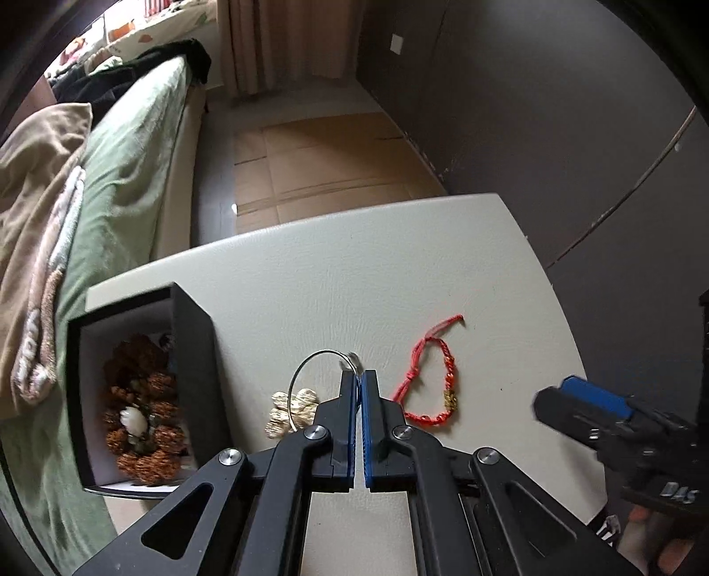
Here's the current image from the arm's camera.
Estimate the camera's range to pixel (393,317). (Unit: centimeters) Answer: 19.4 centimeters
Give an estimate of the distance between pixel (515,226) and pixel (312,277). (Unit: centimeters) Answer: 20.6 centimeters
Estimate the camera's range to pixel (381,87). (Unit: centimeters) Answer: 97.1 centimeters
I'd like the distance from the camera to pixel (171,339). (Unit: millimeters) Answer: 155 millimeters
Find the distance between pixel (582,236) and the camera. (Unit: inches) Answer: 16.5 inches
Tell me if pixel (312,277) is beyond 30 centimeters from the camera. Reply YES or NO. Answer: NO
